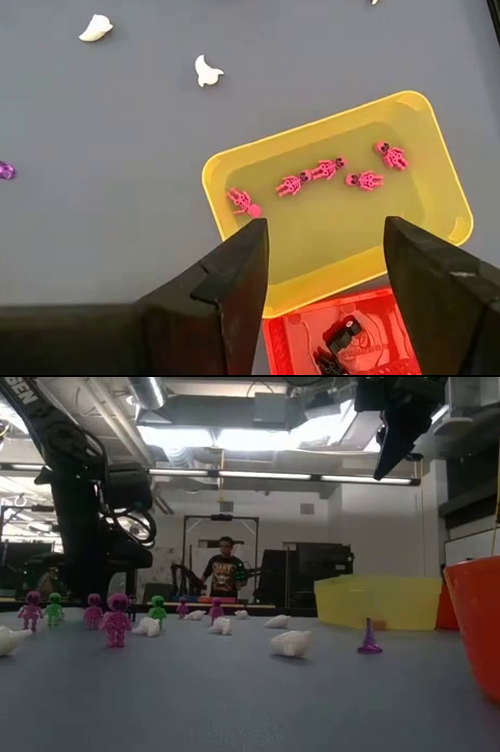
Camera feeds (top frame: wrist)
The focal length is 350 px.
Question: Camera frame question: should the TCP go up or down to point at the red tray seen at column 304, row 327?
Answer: down

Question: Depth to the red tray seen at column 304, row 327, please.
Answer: ~31.5 centimeters

